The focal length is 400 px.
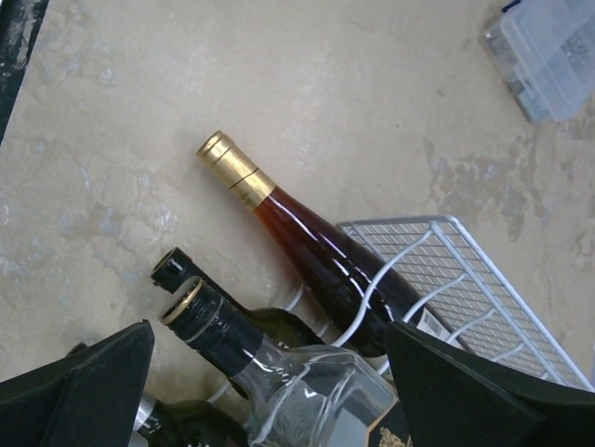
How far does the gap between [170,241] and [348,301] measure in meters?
0.15

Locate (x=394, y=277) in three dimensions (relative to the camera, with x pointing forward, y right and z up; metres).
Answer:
(0.336, 0.079, -0.045)

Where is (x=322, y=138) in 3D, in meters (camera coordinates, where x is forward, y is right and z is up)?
(0.389, 0.023, 0.081)

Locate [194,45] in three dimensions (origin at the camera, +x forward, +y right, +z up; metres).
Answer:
(0.342, -0.089, 0.153)

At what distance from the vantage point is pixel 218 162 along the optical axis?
1.002 ft

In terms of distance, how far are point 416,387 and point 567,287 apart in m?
0.52

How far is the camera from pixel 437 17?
1.465 feet

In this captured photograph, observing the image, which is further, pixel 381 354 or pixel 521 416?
pixel 381 354

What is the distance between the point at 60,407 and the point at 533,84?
0.52m

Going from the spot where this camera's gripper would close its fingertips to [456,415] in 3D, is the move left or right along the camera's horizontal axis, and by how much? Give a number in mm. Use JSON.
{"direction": "right", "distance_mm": 46}

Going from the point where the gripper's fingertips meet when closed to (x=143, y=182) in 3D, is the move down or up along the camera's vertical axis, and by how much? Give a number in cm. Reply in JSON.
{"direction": "up", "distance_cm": 7.2}

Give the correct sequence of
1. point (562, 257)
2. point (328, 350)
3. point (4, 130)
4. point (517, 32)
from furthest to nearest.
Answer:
point (562, 257)
point (517, 32)
point (4, 130)
point (328, 350)

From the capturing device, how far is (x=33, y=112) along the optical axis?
29.3cm

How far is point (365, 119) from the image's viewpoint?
1.342 feet

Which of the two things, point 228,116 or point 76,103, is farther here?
point 228,116

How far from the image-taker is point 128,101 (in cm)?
32.1

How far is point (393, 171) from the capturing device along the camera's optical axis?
422mm

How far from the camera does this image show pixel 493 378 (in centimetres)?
8.5

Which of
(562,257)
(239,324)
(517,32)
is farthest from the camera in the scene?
(562,257)

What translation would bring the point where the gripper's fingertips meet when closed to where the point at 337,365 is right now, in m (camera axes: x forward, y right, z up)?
(0.069, 0.031, -0.037)

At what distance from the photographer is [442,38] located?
1.472ft

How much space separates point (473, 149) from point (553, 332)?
25.6 centimetres

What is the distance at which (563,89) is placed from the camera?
46.2 cm

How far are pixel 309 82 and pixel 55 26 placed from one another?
21.6cm

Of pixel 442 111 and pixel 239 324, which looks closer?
pixel 239 324

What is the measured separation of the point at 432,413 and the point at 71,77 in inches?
13.09

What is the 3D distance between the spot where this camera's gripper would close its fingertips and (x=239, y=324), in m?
0.06
